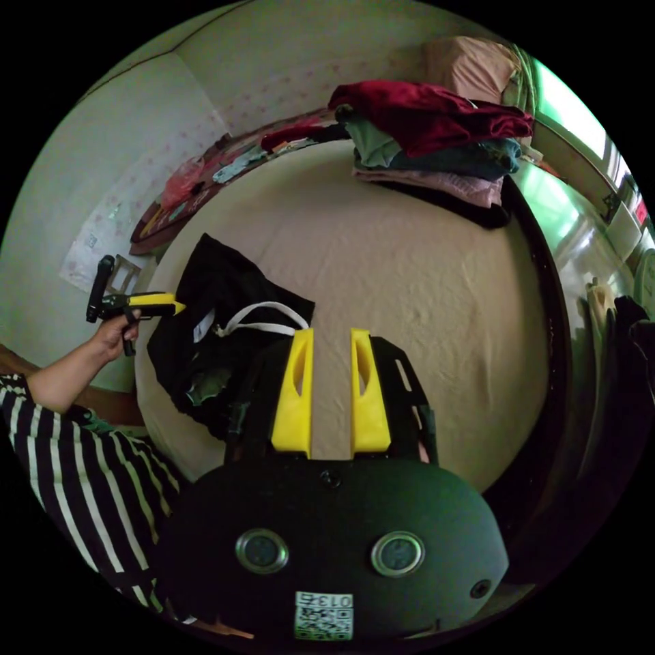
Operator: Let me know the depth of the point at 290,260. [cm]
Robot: Around 32.8 cm.
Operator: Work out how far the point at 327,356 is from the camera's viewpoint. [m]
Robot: Close to 0.257 m.
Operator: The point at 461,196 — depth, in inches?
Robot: That's 9.6 in.
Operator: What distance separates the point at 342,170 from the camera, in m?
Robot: Close to 0.393 m.
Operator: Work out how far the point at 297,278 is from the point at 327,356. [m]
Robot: roughly 0.144 m
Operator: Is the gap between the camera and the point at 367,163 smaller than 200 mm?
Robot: no
